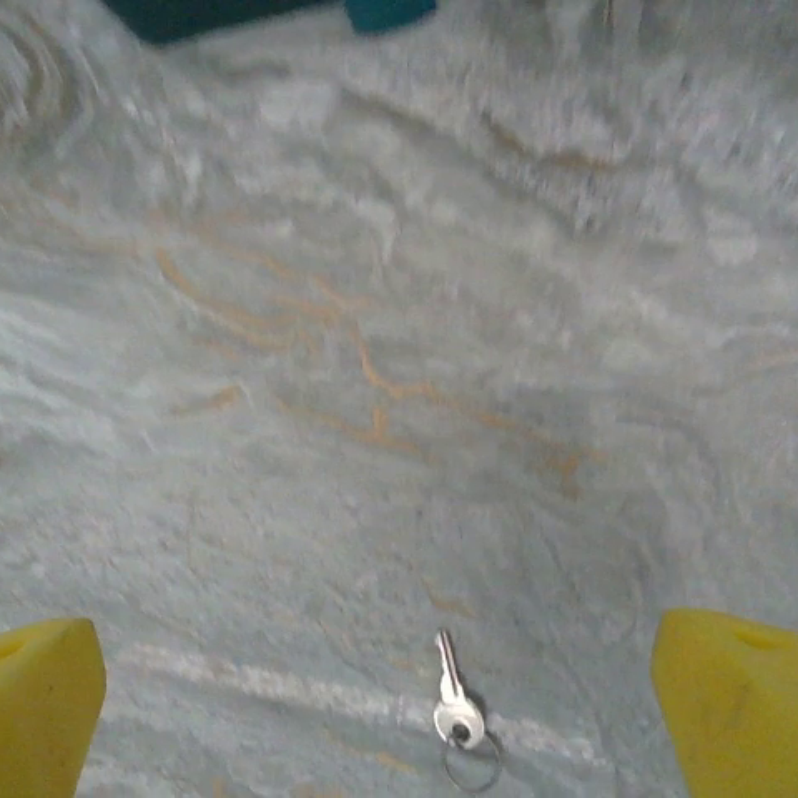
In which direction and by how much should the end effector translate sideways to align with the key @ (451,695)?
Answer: 2.1cm to the right
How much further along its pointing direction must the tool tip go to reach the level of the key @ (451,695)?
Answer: Around 5.4cm
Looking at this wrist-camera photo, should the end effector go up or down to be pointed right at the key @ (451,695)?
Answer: Down
